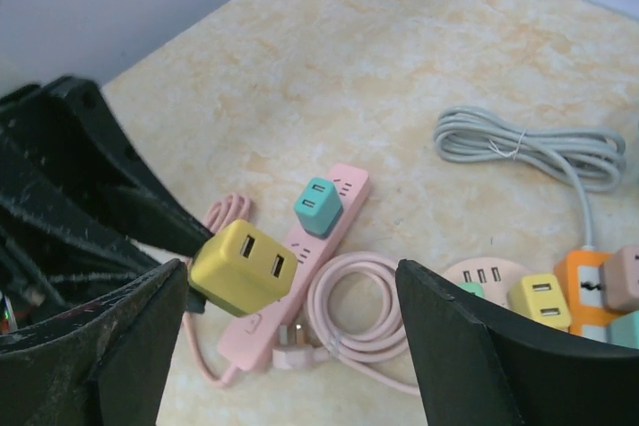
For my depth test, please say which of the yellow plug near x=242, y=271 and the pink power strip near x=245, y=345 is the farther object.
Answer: The pink power strip.
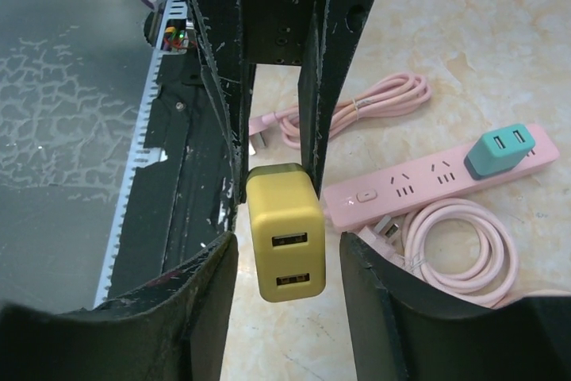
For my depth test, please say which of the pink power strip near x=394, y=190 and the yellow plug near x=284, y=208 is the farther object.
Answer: The pink power strip.
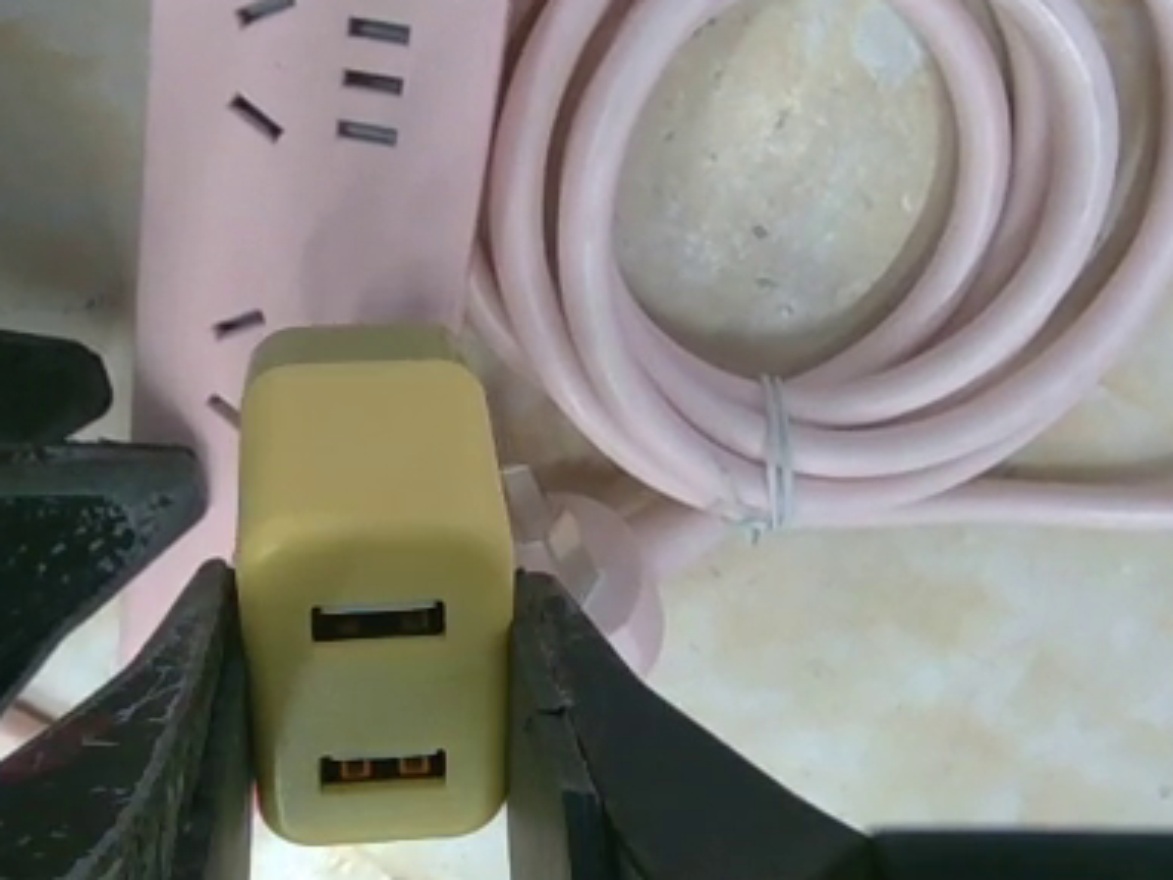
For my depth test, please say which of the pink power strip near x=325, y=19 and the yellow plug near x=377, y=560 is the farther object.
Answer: The pink power strip.
